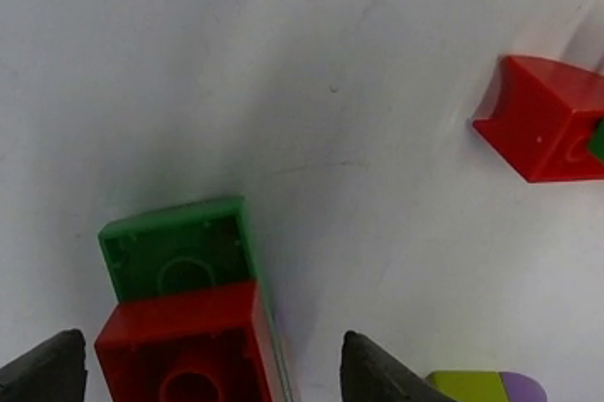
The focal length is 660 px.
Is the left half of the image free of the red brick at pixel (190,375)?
no
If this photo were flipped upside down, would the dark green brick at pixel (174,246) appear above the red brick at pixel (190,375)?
no
